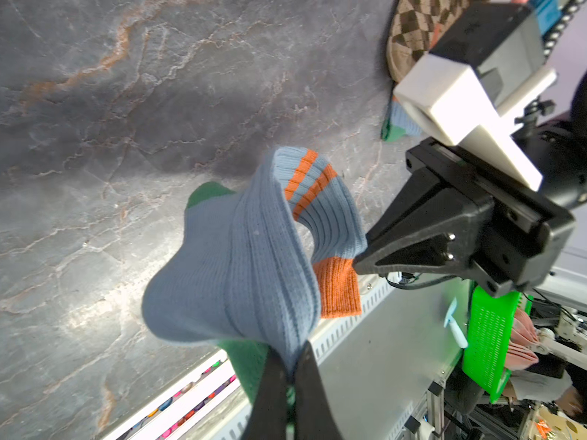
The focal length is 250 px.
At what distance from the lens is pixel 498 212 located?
0.143 meters

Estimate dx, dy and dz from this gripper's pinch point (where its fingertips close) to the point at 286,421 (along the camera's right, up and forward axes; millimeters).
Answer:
(3, 1, -32)

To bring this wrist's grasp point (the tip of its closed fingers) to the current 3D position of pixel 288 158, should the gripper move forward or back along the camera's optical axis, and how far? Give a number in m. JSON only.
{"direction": "forward", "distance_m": 0.048}

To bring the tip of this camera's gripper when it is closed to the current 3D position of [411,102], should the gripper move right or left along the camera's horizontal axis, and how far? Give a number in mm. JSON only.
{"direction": "right", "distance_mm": 60}

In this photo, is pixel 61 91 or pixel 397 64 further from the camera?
pixel 397 64

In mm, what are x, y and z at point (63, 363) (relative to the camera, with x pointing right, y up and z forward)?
(-177, -103, 182)

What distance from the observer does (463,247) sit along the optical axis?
0.511ft

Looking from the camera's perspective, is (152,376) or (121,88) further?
(152,376)

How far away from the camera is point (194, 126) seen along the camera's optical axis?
0.693ft

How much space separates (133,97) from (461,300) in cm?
83.5

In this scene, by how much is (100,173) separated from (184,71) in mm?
101

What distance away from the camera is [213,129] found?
0.222m

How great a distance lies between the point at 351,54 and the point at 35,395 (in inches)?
17.02

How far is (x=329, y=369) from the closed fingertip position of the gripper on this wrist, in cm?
34.7

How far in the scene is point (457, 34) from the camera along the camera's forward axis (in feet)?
0.355

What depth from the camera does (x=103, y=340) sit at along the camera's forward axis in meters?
0.196

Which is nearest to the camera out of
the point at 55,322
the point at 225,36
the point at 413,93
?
the point at 413,93

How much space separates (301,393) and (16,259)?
0.208 metres

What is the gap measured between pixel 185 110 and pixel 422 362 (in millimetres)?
702

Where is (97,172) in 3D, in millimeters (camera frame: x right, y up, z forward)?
(-145, 33, 175)

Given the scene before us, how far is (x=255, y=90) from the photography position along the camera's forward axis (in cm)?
24.0

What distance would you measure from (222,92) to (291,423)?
0.231 m

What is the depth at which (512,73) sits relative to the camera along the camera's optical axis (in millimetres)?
114

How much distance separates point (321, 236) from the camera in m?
0.171

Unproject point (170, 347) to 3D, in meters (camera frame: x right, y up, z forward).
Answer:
(-0.118, -0.114, 0.232)

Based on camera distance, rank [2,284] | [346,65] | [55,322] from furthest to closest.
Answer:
[346,65], [55,322], [2,284]

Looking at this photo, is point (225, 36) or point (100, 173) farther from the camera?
point (225, 36)
